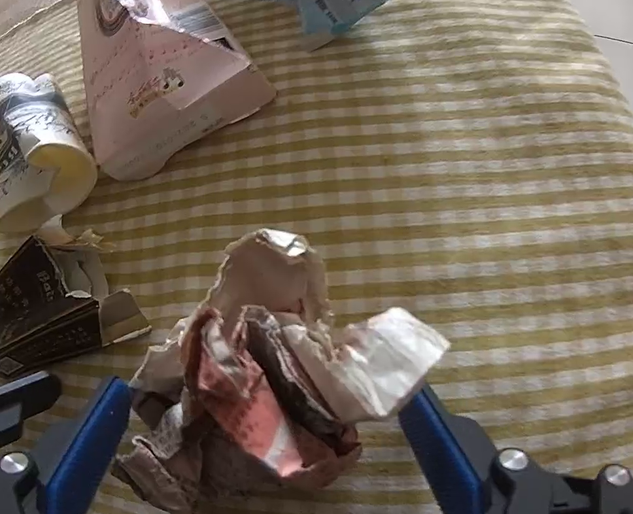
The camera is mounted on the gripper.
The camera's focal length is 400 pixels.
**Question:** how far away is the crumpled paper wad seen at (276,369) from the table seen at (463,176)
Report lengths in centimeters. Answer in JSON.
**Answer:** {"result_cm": 10.1}

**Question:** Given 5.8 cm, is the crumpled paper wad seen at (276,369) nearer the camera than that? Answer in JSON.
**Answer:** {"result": false}

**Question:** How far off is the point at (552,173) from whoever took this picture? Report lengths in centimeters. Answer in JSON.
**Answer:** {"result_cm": 13.7}

